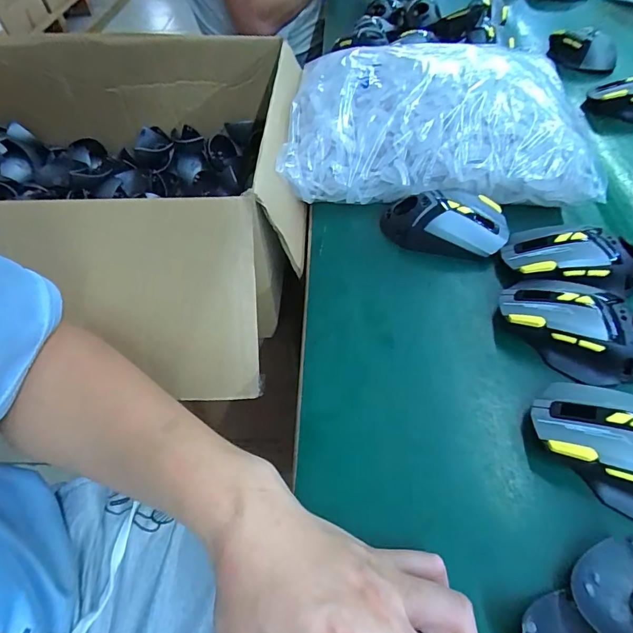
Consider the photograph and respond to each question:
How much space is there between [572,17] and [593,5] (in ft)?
0.24

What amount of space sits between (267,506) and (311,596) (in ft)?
0.17

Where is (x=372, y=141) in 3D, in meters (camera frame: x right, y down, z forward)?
(0.058, -0.181, 0.431)

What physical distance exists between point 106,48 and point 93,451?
57.3cm

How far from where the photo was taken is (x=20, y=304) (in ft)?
0.89

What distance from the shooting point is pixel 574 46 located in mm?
639

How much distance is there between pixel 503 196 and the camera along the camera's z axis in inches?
16.76

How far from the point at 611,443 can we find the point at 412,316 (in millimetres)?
168

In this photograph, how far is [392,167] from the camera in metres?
0.43

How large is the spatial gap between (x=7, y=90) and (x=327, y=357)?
2.324 feet

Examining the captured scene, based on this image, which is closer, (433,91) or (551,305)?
(551,305)

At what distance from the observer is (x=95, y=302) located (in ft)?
1.27

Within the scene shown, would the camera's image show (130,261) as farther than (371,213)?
No

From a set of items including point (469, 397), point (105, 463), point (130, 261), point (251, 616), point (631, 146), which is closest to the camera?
point (251, 616)

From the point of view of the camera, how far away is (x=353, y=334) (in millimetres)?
361

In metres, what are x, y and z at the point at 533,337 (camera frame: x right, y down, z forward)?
(0.170, 0.017, 0.327)

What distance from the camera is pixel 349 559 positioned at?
22.5cm

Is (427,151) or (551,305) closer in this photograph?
(551,305)

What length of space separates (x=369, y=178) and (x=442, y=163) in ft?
0.24

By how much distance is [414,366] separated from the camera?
0.34 meters

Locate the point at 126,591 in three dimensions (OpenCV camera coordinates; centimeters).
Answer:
(-15.5, 22.4, 34.0)

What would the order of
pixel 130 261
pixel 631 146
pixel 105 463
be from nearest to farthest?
pixel 105 463, pixel 130 261, pixel 631 146

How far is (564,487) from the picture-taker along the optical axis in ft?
0.90
